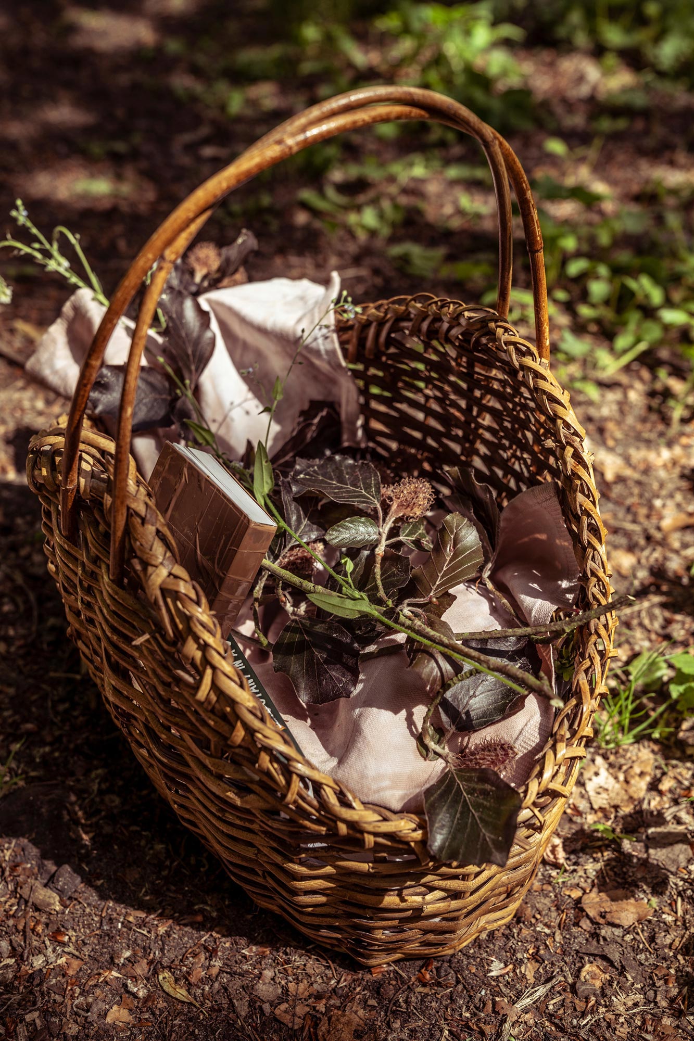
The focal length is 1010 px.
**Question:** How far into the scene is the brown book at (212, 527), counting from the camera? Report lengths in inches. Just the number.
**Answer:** 21.5

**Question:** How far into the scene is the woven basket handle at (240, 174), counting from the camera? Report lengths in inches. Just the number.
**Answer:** 17.9

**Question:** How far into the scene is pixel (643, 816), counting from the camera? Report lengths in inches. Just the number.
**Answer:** 26.4

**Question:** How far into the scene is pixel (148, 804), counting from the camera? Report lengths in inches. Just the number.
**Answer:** 25.6

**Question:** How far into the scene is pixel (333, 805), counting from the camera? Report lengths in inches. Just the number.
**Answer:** 18.4

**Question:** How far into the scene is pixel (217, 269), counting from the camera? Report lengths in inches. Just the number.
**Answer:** 29.6

